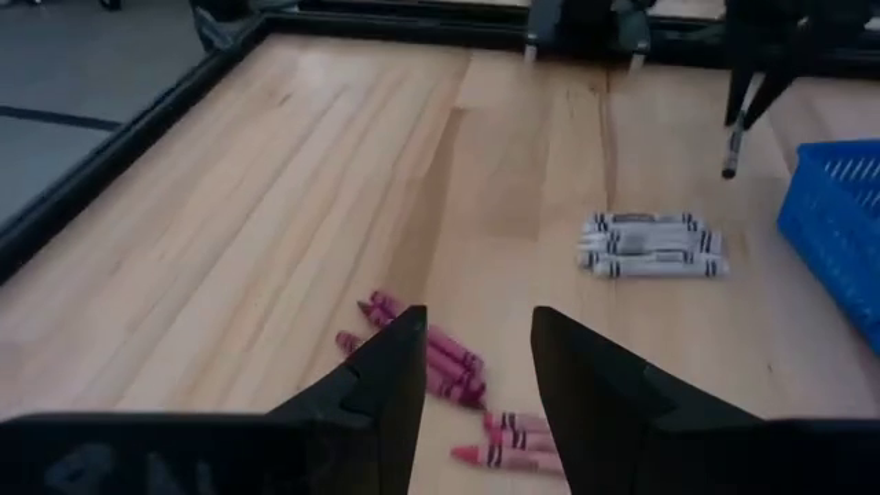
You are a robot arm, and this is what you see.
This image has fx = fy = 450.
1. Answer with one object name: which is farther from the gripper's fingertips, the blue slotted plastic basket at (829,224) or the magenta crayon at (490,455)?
the blue slotted plastic basket
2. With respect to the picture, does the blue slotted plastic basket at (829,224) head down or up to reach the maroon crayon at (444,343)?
down
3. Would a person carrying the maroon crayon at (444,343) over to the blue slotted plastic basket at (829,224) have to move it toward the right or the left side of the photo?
right
